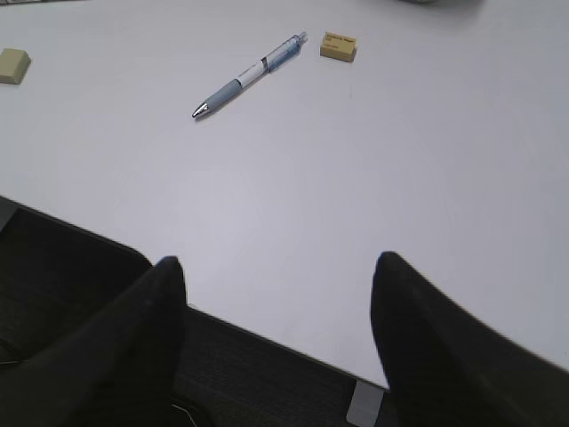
You're trying to reach the eraser @ 336,46. Move left or right?
1: left 2: right
2
How far is the pen @ 289,48 laterally from where the fingertips are?
1.4 cm to the right
Tell me whether the jaws would still fall short of the pen @ 289,48 once pushed 20 cm along their axis.
1: Yes 2: No
1
How far away does the eraser @ 336,46 sit from the point where this was shot?
1: 42.5 cm 2: 204.1 cm 3: 447.0 cm 4: 93.2 cm
1
